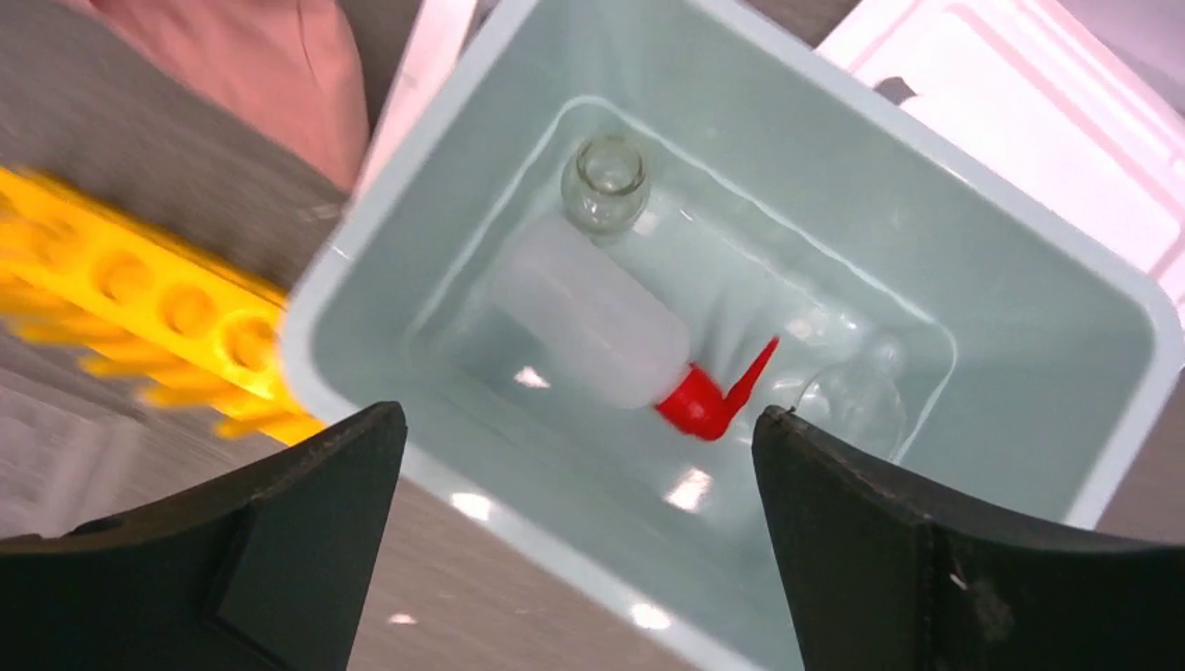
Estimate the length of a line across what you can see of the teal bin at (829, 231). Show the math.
Actual size ≈ 21.0 cm
Edge pixels: (575, 584), (895, 109)
Size in pixels = √((895 - 575)² + (584 - 109)²) = 573 px
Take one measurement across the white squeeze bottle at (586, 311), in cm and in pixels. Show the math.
Actual size ≈ 15.5 cm
Edge pixels: (497, 261), (746, 402)
Size in pixels = √((746 - 497)² + (402 - 261)²) = 286 px
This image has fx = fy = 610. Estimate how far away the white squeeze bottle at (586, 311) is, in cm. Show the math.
Depth = focal length × actual size / size in pixels = 610 × 15.5 / 286 = 33.1 cm
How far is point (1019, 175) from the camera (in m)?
0.378
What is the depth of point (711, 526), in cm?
35.4
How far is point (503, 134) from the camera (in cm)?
26.6
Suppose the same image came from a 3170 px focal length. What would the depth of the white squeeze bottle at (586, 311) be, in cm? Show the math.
Depth = focal length × actual size / size in pixels = 3170 × 15.5 / 286 = 171.8 cm
